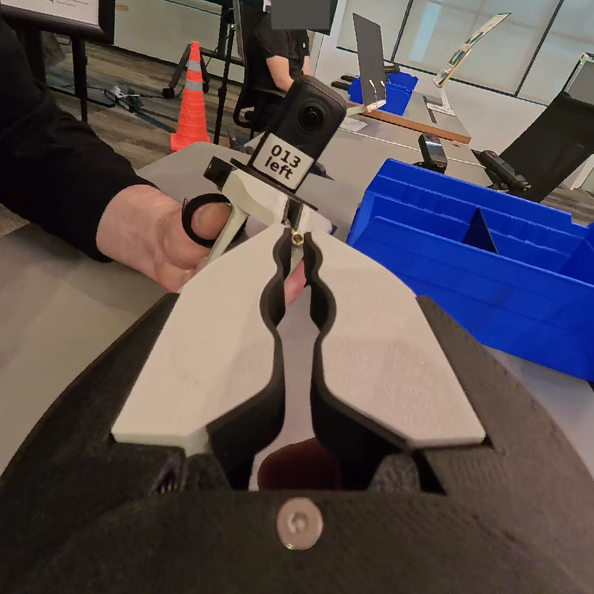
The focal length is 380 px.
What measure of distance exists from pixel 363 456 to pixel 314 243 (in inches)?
2.44

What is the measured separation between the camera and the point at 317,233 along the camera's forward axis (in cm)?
12.0

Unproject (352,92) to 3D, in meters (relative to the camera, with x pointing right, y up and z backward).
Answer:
(0.260, 0.972, -1.703)

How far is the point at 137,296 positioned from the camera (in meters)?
0.338

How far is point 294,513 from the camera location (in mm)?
56

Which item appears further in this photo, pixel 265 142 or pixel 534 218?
pixel 534 218

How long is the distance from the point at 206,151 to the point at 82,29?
0.280m

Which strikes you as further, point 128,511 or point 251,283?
point 251,283

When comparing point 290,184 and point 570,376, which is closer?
point 290,184

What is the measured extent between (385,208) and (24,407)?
1.477 ft

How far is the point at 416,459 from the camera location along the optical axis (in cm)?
6.6

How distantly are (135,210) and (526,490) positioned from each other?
331 millimetres

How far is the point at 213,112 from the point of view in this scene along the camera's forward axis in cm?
348.0

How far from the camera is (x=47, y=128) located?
343 millimetres

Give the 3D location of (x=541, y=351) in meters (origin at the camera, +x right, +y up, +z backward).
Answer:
(0.237, -0.049, -0.380)

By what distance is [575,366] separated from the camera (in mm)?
380

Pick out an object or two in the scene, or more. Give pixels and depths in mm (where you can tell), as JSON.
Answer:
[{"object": "small brass nut", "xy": [296, 237]}, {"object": "blue bin", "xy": [508, 272], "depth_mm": 331}]

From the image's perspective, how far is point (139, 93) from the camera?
11.498 feet
